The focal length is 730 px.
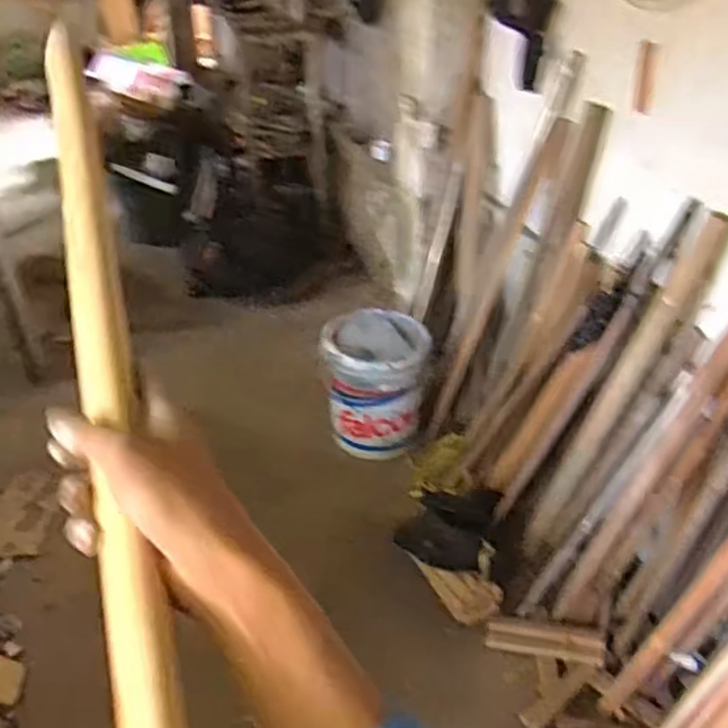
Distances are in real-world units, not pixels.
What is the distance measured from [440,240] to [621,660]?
4.958 feet

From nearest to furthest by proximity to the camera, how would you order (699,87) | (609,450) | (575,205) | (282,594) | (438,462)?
(282,594) → (699,87) → (609,450) → (575,205) → (438,462)

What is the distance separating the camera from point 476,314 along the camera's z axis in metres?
2.325

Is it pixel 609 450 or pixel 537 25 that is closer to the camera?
pixel 609 450

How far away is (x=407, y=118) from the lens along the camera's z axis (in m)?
2.619

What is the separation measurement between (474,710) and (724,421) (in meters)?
0.830

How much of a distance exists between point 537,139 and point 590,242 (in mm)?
358

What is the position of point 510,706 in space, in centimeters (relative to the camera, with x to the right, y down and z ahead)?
(33.6, 78.0, 153.6)

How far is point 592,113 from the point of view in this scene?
1897 millimetres

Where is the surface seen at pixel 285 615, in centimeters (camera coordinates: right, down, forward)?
(-3.3, 11.1, 31.2)

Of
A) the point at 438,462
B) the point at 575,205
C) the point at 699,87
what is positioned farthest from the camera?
the point at 438,462

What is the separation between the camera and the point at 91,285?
1.507ft

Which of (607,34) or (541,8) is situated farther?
(541,8)

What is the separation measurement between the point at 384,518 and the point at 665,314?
39.28 inches

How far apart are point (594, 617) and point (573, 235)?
1.022 m

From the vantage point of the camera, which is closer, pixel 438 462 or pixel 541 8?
pixel 541 8

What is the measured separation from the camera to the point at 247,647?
30.8cm

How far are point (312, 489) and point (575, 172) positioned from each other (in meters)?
1.159

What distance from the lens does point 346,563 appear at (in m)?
2.057

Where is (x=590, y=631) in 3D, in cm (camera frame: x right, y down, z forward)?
(57.3, 67.4, 170.0)

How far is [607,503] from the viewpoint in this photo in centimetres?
164.6

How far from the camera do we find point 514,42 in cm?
214.5

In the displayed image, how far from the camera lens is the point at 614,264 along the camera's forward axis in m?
1.863
